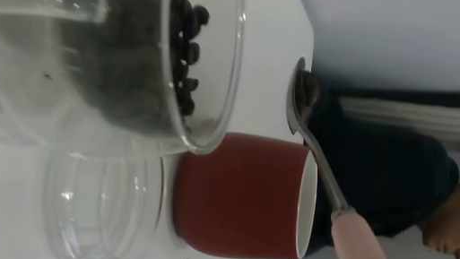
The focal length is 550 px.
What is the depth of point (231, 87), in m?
0.235
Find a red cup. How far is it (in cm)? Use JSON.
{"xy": [246, 196], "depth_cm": 35.0}
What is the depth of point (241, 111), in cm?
54.3
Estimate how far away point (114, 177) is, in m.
0.312
